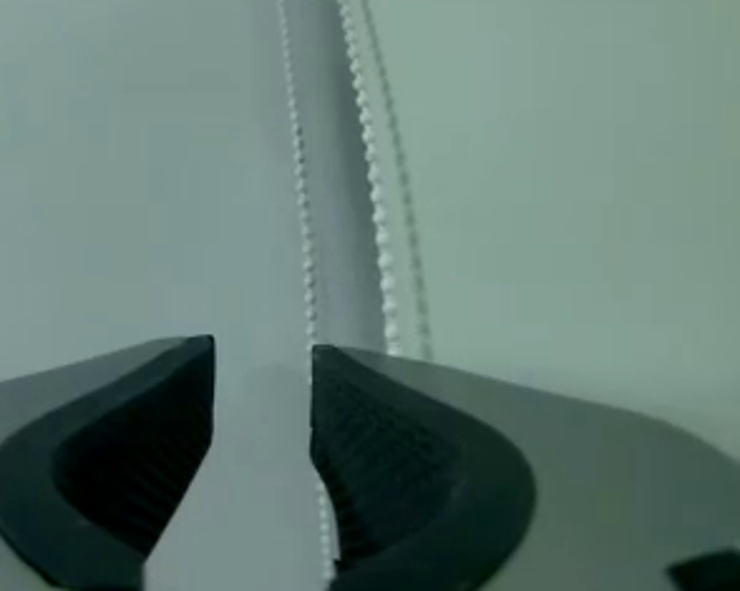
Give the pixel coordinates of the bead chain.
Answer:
(293, 111)

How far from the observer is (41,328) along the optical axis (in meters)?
0.129

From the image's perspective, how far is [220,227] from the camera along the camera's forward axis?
146mm

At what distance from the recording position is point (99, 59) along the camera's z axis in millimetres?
122

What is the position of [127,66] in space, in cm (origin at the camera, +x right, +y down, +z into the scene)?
(-10.9, -10.1, 12.7)

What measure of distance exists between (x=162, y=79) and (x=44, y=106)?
0.197 ft

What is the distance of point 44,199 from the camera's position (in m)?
0.121

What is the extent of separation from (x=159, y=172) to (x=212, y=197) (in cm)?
2.6

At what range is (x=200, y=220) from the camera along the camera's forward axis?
143 mm

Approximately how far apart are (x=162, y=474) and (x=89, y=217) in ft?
0.348

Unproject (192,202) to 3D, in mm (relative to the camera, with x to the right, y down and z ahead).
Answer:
(-72, -35, 141)

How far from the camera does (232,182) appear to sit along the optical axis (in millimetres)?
145

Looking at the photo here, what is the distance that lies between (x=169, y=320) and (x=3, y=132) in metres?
0.120

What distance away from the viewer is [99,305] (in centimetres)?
13.5

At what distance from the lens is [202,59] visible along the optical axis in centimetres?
13.9
